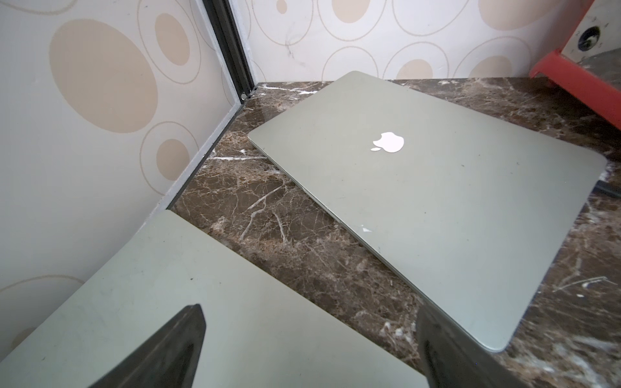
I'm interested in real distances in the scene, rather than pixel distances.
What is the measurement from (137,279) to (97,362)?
0.176 ft

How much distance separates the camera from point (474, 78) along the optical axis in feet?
1.06

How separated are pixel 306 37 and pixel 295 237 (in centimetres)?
34.2

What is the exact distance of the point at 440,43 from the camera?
340 mm

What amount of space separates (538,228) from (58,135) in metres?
0.42

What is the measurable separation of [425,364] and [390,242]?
9.0 cm

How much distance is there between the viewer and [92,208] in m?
0.24

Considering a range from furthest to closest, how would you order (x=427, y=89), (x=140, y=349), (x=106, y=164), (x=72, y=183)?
(x=427, y=89)
(x=106, y=164)
(x=72, y=183)
(x=140, y=349)

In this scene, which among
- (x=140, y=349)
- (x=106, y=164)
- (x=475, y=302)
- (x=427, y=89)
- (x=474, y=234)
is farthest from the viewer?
(x=427, y=89)

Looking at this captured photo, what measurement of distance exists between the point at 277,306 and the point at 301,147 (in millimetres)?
165

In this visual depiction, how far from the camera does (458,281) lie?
0.15 m

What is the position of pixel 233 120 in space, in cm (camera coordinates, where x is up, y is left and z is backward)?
(10.8, 11.6, -34.2)

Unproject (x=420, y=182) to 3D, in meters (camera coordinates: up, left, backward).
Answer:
(0.010, -0.106, -0.203)

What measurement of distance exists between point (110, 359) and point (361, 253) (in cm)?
19.4

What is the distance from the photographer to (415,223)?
179mm

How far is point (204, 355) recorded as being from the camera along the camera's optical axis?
0.469ft

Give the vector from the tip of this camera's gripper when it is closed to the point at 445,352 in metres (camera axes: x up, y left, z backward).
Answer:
(-0.001, -0.048, 0.020)

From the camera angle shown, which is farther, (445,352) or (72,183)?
(72,183)

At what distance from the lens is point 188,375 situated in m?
0.09

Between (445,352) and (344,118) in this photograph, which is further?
(344,118)

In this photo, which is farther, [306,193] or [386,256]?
[306,193]

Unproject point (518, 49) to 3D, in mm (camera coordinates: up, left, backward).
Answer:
(201, -315, -322)

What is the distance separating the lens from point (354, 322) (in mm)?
154

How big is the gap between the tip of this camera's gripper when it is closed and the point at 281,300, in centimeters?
6.9

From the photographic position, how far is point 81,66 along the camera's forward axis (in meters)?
0.22

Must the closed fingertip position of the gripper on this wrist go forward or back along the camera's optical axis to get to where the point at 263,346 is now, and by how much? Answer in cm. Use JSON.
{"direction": "forward", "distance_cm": 4.7}

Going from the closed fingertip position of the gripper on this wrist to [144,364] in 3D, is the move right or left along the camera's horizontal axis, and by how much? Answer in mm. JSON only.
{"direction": "left", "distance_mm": 49}
